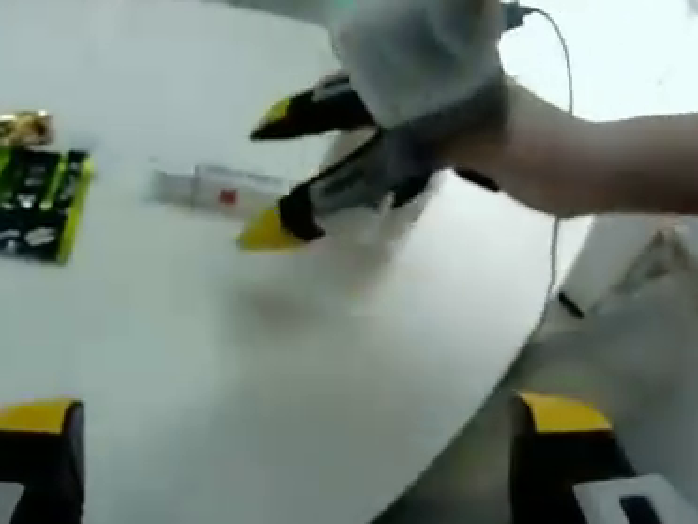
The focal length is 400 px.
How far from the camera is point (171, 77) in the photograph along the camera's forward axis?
0.473 metres

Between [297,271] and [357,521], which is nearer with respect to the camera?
[357,521]

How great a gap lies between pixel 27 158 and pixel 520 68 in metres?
2.635

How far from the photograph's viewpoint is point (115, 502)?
136mm

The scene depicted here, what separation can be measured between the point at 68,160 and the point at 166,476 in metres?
0.262

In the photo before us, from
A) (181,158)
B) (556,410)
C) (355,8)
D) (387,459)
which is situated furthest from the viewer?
(181,158)

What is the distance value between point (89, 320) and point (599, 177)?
0.282 metres

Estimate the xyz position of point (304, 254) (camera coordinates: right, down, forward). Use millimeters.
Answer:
(-36, -6, 326)

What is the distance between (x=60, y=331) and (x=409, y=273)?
0.292 m

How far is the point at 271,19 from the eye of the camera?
3.641ft

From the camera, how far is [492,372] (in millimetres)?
320

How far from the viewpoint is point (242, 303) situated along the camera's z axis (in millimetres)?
260

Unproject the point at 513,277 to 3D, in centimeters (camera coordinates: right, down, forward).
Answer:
(20.4, 2.2, 46.6)

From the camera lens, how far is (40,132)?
27.4cm

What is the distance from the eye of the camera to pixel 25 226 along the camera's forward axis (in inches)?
8.09

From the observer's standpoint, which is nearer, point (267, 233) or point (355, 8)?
point (355, 8)

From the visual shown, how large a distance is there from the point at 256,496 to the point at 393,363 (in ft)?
0.460

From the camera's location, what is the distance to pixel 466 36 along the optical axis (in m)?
0.120

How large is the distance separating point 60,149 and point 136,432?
0.863 ft

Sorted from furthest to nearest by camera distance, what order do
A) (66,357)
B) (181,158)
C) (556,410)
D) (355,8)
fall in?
(181,158)
(66,357)
(355,8)
(556,410)

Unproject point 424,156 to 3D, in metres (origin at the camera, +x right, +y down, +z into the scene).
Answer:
(0.037, -0.050, 0.186)

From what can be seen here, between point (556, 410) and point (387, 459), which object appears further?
point (387, 459)

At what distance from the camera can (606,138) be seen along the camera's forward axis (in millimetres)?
157
